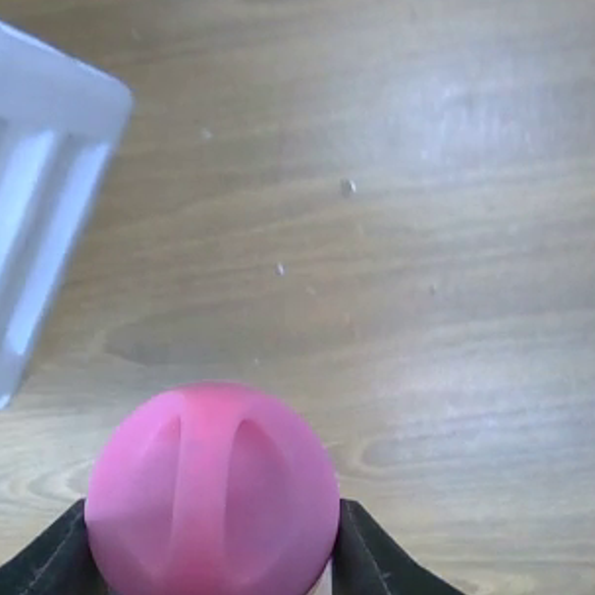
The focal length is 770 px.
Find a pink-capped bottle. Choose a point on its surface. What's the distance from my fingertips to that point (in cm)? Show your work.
Where the fingertips would meet: pixel (219, 516), depth ≈ 14.9 cm
Pink-capped bottle: pixel (213, 507), depth ≈ 11.8 cm
Ahead = object depth - fingertip depth = 11.8 - 14.9 = -3.1 cm
Right of the fingertips ≈ 0.0 cm
Down from the fingertips ≈ -0.5 cm
Distance = √(ahead² + right² + down²) = √((-3.1)² + 0.0² + (-0.5)²) = 3.1 cm
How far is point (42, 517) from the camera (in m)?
0.41
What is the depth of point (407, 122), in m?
0.34
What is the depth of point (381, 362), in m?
0.36
